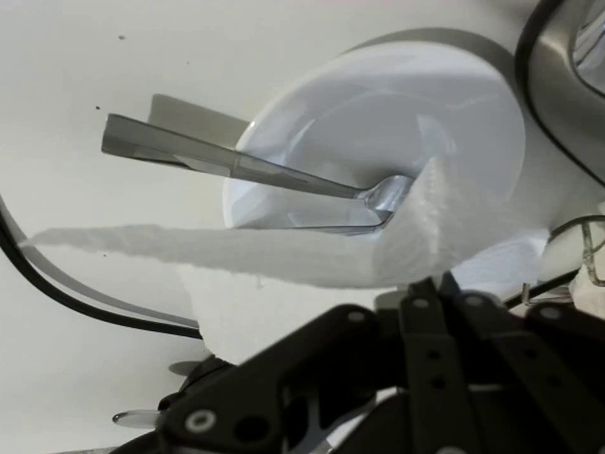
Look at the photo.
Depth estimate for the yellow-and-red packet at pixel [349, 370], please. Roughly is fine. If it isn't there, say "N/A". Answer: N/A
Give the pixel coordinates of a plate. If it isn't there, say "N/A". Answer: [353, 135]
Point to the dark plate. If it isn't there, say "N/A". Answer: N/A
